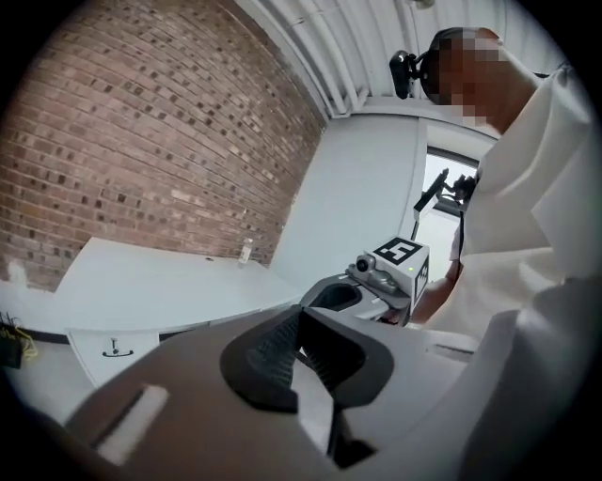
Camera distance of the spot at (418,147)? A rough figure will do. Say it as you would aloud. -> Ninety-seven centimetres
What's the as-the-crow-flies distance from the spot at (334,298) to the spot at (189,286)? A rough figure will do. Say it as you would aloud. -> Sixty-six centimetres
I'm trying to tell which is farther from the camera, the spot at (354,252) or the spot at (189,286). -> The spot at (354,252)
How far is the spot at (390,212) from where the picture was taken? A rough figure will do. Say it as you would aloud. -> One hundred five centimetres
